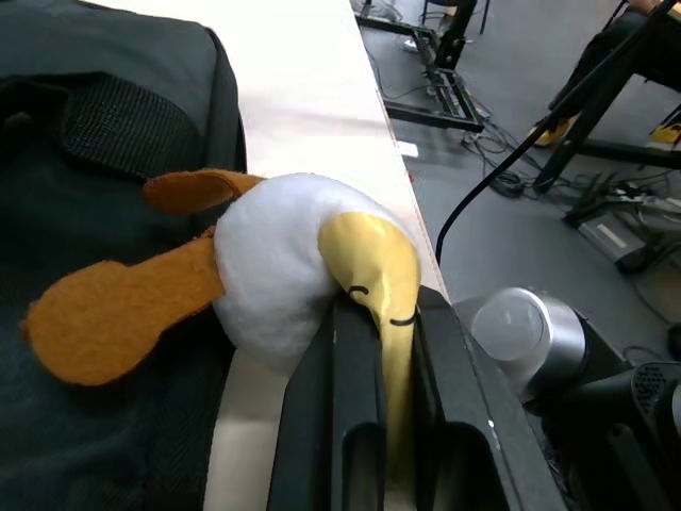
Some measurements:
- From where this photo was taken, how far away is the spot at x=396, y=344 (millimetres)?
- Depth: 68 millimetres.
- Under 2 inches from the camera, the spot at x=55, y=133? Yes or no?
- no
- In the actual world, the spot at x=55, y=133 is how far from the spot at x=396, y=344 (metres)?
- I'd say 0.121 metres.
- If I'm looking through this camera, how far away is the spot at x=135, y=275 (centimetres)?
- About 8.6 centimetres.
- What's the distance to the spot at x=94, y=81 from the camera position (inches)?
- I'd say 5.2 inches.
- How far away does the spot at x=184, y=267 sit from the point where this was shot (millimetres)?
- Roughly 91 millimetres from the viewpoint.
